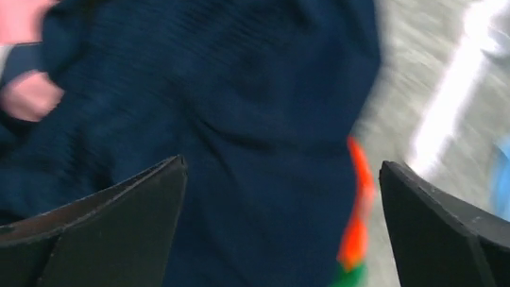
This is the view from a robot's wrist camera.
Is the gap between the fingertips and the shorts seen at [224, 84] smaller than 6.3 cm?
No
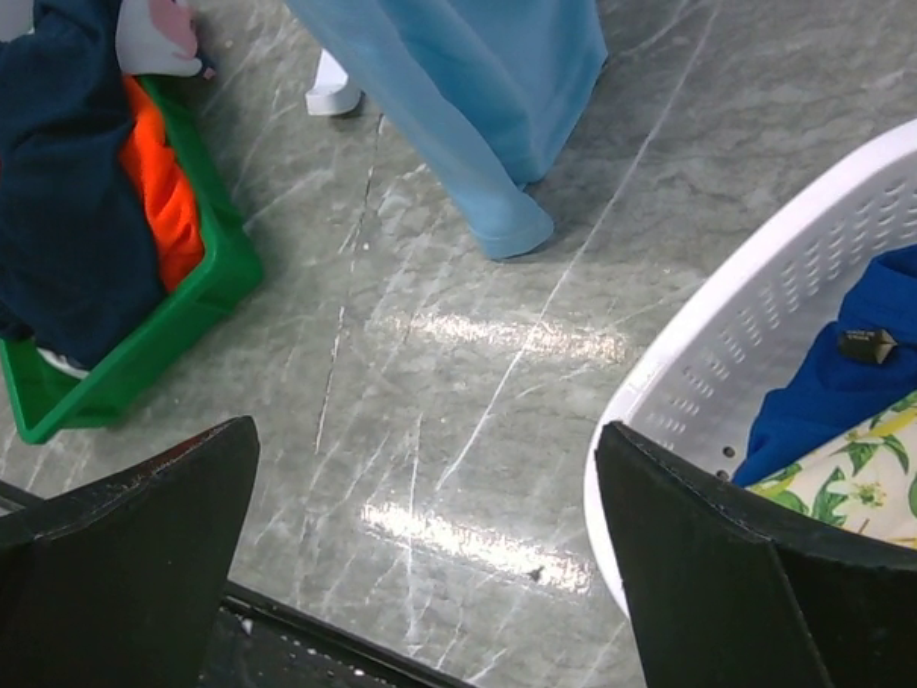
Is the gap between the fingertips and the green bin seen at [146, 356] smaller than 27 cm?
No
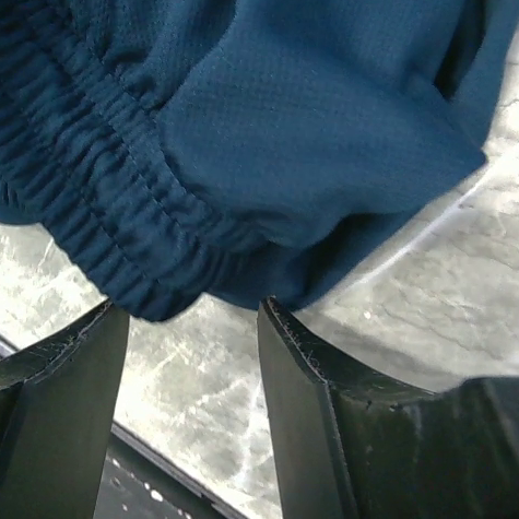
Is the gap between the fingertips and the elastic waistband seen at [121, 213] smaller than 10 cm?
Yes
